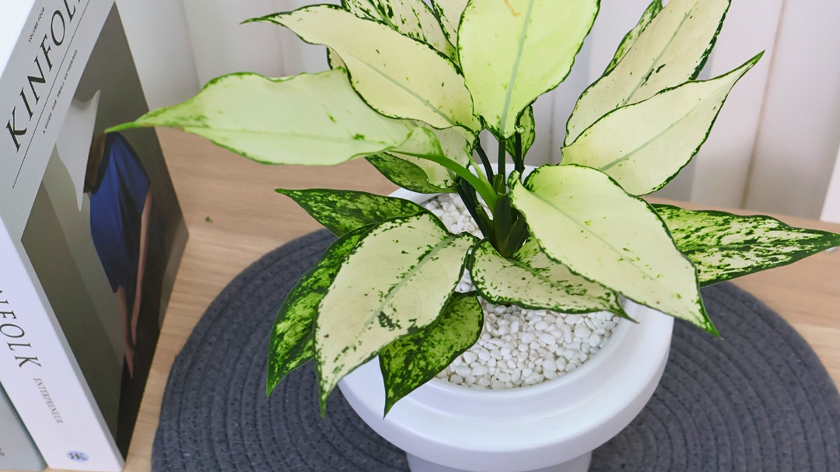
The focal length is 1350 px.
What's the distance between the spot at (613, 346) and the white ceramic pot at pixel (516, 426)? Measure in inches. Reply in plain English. ~2.6 inches
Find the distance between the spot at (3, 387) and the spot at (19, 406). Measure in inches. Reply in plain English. Best guess: 0.8 inches.
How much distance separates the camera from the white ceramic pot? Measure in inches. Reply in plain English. It's roughly 25.2 inches from the lens.
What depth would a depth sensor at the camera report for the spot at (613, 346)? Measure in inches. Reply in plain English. Estimated at 26.4 inches.
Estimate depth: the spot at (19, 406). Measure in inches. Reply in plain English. Its depth is about 29.6 inches.
